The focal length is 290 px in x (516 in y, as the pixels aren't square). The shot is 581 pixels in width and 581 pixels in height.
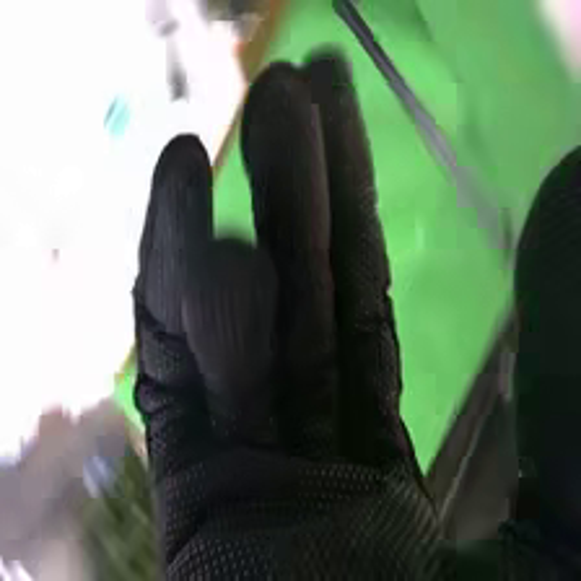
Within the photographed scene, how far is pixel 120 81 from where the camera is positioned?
219 mm

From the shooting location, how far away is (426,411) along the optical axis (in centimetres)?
126.5

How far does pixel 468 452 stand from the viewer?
2.219 metres

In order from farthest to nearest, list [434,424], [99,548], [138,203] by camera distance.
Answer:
1. [99,548]
2. [434,424]
3. [138,203]

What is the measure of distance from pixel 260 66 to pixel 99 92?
27.9 centimetres

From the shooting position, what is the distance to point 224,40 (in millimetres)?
327

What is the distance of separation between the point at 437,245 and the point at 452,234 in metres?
0.076

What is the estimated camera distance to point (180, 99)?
0.296 meters

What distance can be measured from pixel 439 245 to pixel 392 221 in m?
0.225

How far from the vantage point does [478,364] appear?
51.18 inches

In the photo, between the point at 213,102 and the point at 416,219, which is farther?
the point at 416,219

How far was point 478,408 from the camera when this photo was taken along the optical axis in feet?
7.686

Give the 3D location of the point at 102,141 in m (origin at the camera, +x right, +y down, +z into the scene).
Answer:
(-0.148, -0.065, 0.226)

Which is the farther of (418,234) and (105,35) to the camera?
(418,234)

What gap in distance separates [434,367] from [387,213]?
429 mm

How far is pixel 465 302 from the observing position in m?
1.308

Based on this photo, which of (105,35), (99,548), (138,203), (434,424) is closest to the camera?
(105,35)

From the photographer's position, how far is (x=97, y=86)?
20.2 cm

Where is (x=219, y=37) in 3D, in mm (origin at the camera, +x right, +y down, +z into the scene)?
(-80, -153, 315)

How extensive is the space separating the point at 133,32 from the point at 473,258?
1.434 metres

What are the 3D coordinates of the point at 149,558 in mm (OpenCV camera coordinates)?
(-1220, 1290, 2462)

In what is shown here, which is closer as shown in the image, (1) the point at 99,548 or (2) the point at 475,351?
(2) the point at 475,351

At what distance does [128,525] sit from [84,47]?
2863mm
